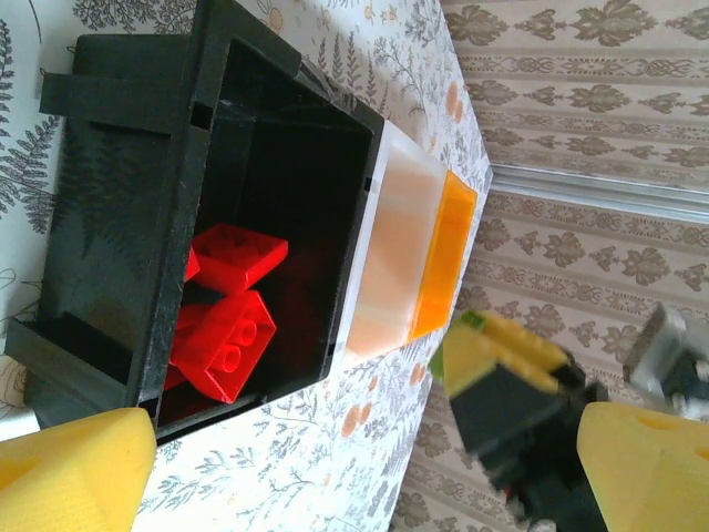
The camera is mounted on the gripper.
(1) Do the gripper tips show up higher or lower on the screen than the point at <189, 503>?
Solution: higher
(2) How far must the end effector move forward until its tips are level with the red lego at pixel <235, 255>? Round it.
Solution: about 5 inches
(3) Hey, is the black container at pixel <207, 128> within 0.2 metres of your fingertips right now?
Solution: yes
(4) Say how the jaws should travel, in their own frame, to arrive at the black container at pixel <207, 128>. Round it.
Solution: 2 inches left, then 2 inches up, then 2 inches forward
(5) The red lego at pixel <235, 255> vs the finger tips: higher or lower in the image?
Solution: higher
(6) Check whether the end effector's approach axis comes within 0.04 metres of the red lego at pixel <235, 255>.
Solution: no
